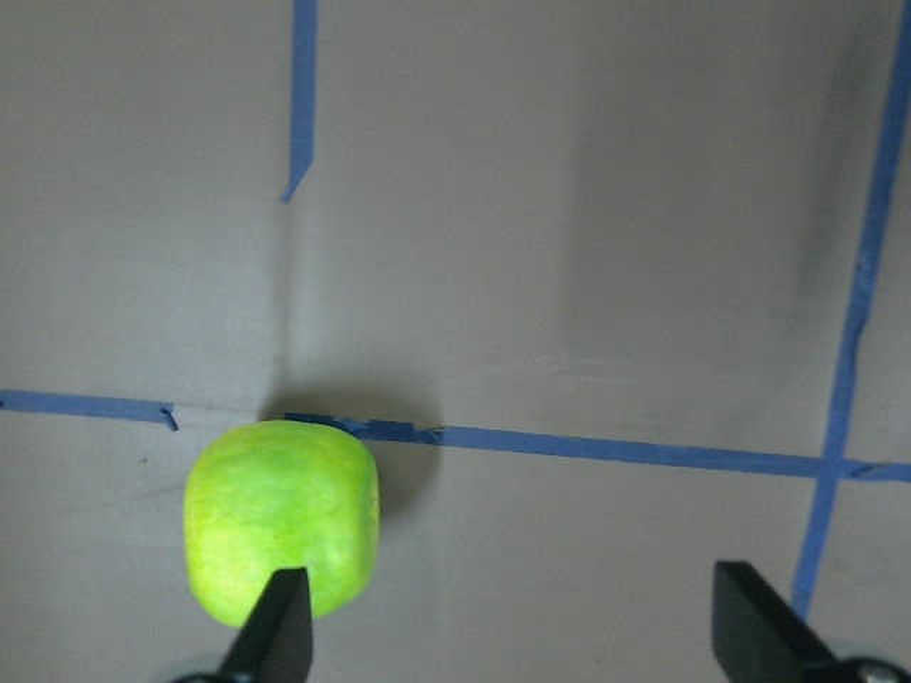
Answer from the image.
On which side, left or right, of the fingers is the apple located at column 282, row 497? My answer: left.
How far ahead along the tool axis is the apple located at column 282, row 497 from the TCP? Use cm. 7.9cm along the approach axis.
